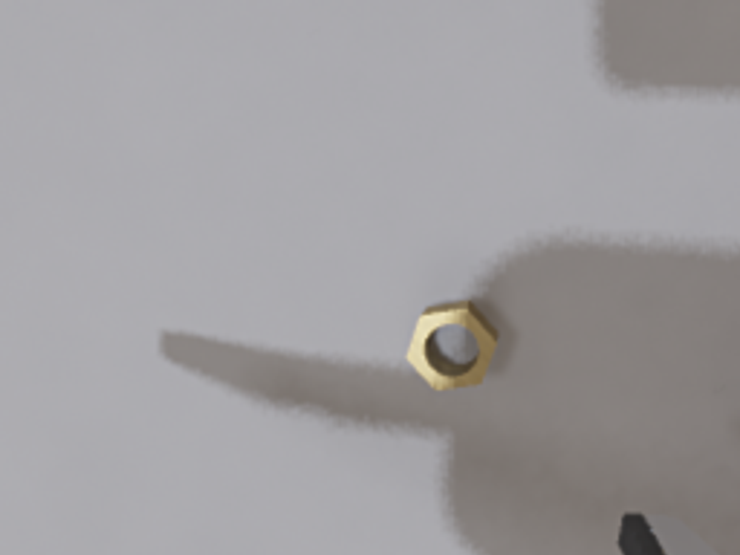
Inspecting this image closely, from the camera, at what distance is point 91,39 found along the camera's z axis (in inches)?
5.48

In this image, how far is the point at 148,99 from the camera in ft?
0.457

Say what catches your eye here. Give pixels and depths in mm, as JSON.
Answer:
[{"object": "nut", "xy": [452, 371], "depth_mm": 134}]

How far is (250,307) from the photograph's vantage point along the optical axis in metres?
0.143

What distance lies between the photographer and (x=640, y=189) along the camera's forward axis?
0.416 feet

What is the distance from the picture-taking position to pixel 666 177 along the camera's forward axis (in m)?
0.126

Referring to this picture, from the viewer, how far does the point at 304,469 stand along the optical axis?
0.481ft

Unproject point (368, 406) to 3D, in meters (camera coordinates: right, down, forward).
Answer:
(0.000, 0.023, 0.142)

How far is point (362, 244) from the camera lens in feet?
0.448

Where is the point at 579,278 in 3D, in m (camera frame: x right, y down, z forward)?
(0.033, 0.001, 0.131)

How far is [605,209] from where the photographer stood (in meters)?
0.128
